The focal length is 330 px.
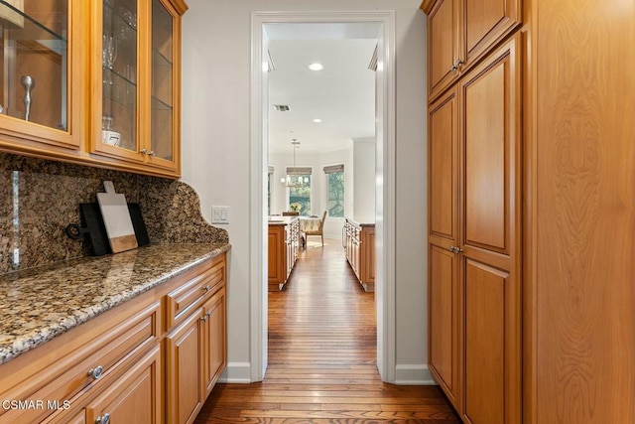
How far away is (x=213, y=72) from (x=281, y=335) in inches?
82.9

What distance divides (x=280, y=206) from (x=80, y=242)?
872cm

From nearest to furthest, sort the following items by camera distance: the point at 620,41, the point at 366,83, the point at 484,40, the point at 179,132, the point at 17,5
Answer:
the point at 620,41 < the point at 17,5 < the point at 484,40 < the point at 179,132 < the point at 366,83

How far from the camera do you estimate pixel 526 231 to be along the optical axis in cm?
110

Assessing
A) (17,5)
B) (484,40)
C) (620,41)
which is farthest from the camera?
(484,40)

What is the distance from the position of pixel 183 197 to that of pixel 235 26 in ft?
3.73

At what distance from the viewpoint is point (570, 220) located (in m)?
0.99

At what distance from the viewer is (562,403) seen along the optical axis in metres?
1.02

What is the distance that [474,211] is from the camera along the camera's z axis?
4.71 ft

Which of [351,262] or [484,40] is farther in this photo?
[351,262]

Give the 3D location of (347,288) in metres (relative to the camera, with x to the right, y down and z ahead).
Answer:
(0.40, 1.01, 4.38)

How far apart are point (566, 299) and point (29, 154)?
1722 mm

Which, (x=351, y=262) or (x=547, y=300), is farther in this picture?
(x=351, y=262)

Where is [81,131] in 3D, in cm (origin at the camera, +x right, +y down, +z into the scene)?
(-84, -29, 118)

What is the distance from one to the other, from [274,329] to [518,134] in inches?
99.3

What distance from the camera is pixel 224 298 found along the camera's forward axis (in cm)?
205

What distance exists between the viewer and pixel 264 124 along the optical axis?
2178 mm

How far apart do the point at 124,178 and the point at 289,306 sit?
7.29 feet

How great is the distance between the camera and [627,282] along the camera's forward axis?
0.86 m

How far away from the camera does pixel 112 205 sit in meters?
1.79

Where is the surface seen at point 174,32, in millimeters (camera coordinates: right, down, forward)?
(-867, -1087, 2002)

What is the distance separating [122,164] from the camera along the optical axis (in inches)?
57.3

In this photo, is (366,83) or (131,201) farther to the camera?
(366,83)
